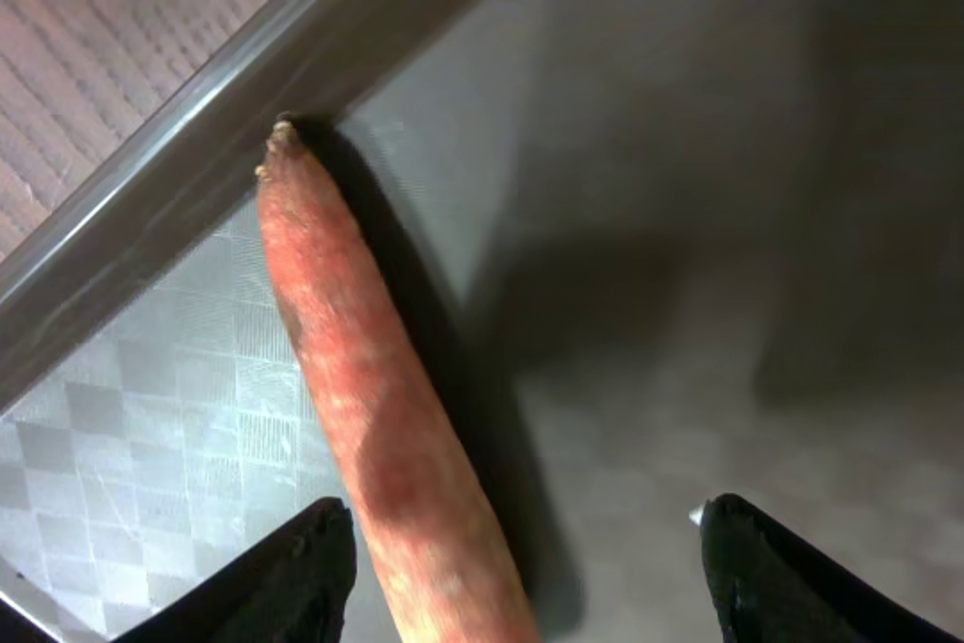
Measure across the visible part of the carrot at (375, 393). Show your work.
Real size ≈ 1.9 cm
Edges: (320, 415), (425, 375)
Size in pixels = sqrt((425 - 320)^2 + (415 - 375)^2) = 112 px
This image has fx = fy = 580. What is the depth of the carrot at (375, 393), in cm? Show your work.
Depth = focal length * real size / size in pixels = 580 * 1.9 / 112 = 9.8 cm
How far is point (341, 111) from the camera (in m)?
0.097
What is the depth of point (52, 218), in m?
0.109
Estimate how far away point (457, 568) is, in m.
0.107
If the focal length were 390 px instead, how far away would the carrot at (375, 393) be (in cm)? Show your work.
Depth = focal length * real size / size in pixels = 390 * 1.9 / 112 = 6.6 cm
